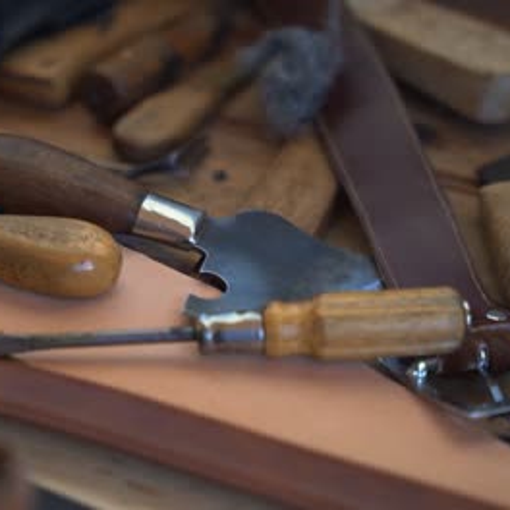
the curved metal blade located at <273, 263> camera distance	595 millimetres.
